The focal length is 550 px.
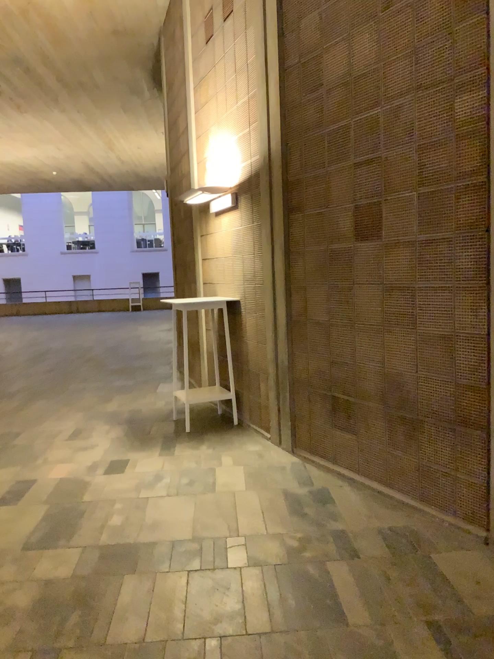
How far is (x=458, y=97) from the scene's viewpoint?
2713 millimetres

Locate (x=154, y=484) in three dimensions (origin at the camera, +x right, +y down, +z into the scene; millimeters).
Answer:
(-616, 1087, 3689)

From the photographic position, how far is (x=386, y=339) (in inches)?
129

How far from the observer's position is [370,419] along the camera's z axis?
11.4 ft

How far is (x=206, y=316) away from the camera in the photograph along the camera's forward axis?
16.0ft

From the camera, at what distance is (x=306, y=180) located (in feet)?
12.6

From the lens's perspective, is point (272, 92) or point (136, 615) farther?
point (272, 92)

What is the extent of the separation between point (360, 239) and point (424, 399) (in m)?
1.05

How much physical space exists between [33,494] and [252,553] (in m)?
1.65

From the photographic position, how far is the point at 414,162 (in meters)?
2.98

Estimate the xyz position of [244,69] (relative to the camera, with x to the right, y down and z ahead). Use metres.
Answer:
(-0.01, -2.12, 4.61)

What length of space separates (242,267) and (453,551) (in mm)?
2847

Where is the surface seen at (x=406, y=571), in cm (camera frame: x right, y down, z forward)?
(75, 116, 256)

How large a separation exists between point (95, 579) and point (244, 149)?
11.3 ft

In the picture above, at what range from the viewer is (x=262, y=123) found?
4.23 metres

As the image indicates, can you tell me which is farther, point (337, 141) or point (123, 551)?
point (337, 141)

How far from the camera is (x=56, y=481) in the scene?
3.80 meters

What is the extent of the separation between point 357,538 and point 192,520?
928 millimetres

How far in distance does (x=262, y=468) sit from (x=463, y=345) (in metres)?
1.77

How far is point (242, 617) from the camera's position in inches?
89.3

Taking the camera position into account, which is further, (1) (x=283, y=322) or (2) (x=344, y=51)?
(1) (x=283, y=322)

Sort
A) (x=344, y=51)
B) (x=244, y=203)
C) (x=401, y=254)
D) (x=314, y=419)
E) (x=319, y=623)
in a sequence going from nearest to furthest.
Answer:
(x=319, y=623) → (x=401, y=254) → (x=344, y=51) → (x=314, y=419) → (x=244, y=203)

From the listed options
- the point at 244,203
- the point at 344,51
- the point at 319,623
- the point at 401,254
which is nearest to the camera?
the point at 319,623
